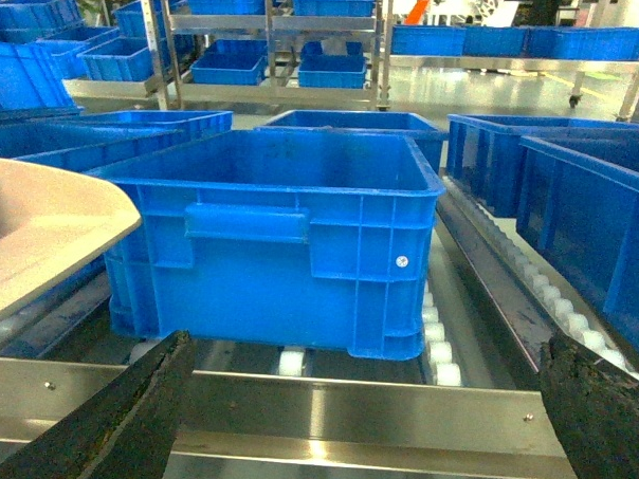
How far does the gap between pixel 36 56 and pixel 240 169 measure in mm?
778

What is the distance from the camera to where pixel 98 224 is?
34.2cm

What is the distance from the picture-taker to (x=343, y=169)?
769mm

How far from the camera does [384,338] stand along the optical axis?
1.283 ft

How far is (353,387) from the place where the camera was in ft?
1.125

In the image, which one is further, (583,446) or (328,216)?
(328,216)

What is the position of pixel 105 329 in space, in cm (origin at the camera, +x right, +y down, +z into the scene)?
(-23.0, 9.7, 45.3)

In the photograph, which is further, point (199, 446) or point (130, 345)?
point (130, 345)

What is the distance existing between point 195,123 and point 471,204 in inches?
23.97

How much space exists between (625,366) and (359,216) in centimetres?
32.4

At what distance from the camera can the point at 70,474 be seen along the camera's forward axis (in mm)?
60

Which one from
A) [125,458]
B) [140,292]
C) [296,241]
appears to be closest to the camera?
[125,458]

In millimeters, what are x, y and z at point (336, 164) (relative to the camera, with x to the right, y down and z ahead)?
(31, -135, 767)

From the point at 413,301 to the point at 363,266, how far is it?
0.055m

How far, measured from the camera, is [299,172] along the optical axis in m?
0.780

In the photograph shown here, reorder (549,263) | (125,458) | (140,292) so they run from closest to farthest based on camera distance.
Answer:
(125,458), (140,292), (549,263)

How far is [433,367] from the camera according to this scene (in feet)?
1.367

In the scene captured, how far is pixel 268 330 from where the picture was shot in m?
0.407

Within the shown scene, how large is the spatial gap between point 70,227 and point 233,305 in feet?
0.493

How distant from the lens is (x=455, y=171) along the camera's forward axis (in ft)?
3.475

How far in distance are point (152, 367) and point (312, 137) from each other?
707 millimetres

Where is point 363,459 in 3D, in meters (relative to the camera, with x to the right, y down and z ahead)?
(0.039, 0.195, 0.367)
